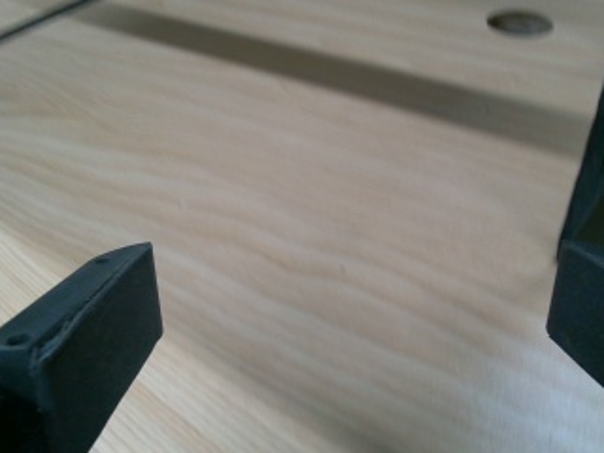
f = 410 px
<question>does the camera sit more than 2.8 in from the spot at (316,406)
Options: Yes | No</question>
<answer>Yes</answer>
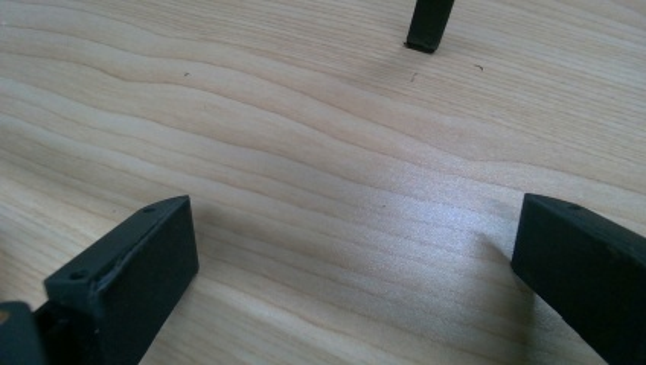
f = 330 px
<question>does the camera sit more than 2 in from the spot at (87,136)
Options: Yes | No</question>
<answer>Yes</answer>
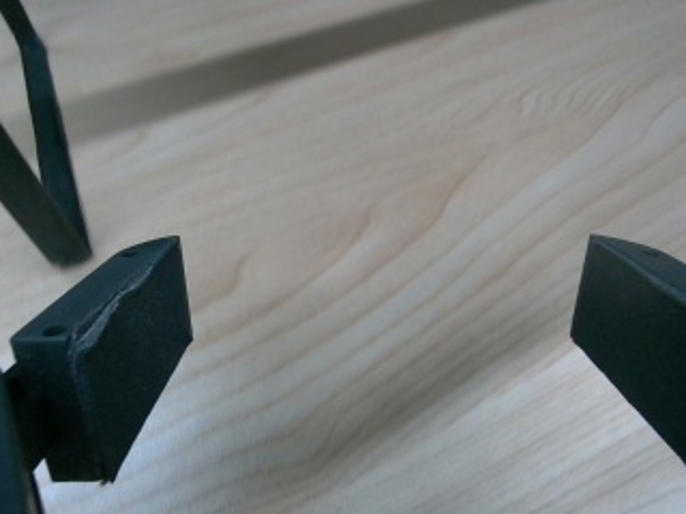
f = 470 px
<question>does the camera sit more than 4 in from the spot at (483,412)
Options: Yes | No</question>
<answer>Yes</answer>
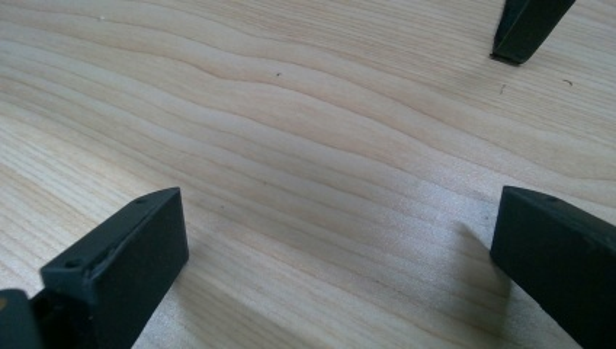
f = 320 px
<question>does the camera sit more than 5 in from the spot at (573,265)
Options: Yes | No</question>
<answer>No</answer>
